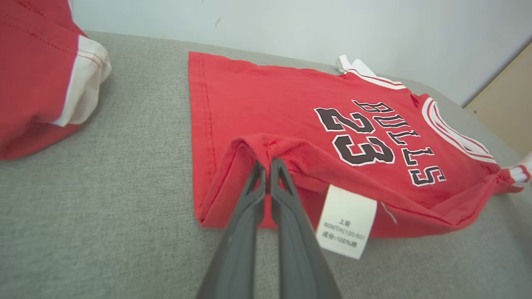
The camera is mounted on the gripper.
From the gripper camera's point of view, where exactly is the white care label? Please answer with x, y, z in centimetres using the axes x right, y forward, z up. 4.4, 10.6, -2.7
